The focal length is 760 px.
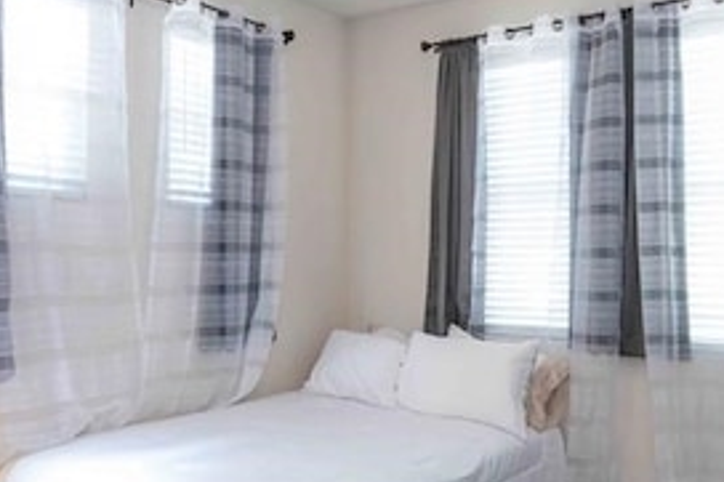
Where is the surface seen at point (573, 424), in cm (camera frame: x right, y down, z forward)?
(98, 85, 339)

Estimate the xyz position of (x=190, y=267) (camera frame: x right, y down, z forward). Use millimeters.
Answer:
(-737, 121, 3531)

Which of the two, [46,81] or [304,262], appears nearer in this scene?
[46,81]

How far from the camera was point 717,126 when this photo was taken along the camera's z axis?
3.09 meters

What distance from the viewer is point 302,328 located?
4.13m

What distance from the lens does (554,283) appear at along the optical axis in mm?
3524

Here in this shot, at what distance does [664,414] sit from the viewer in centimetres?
311

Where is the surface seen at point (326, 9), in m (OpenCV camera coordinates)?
(-0.17, -1.27, 4.30)

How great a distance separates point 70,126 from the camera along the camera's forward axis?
309cm

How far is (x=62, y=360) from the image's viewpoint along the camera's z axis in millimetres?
3030

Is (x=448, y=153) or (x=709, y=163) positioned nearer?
(x=709, y=163)

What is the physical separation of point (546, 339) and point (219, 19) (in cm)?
212

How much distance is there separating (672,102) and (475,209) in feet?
3.56

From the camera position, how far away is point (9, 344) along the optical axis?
286 centimetres

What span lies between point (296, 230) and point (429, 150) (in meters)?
0.82

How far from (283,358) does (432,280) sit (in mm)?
871

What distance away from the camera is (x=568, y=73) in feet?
11.6

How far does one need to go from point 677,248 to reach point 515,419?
1.01 metres

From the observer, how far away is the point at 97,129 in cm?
316

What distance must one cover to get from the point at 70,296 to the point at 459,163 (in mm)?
1877
